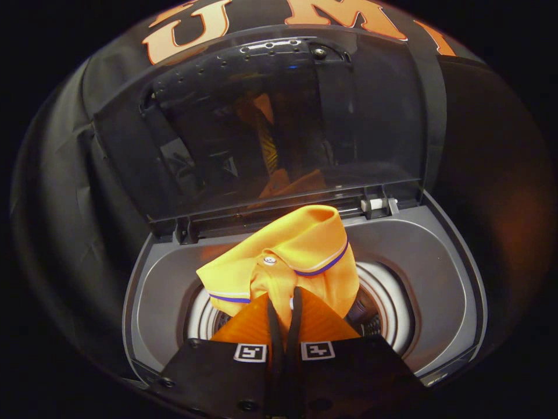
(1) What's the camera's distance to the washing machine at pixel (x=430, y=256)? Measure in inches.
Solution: Maybe 6.1 inches.
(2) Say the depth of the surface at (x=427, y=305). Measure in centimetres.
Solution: It's 13.6 centimetres away.
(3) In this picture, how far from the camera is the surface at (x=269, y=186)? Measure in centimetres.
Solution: Somewhere near 20.8 centimetres.
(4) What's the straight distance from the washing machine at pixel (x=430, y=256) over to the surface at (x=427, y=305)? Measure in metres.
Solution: Just about 0.066 metres.
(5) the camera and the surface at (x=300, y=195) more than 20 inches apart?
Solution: no
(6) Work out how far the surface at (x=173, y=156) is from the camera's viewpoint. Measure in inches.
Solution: About 7.1 inches from the camera.
